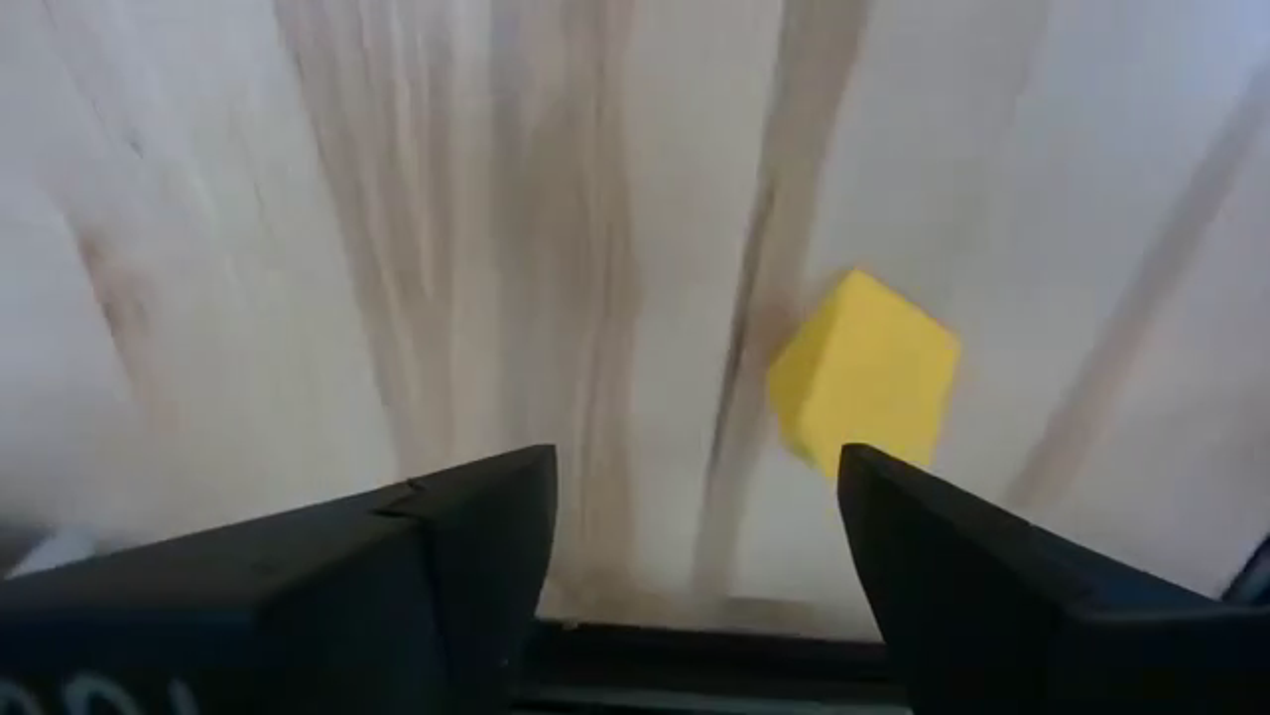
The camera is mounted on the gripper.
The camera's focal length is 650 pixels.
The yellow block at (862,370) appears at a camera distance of 13 centimetres.
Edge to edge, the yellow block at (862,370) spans 4 centimetres.
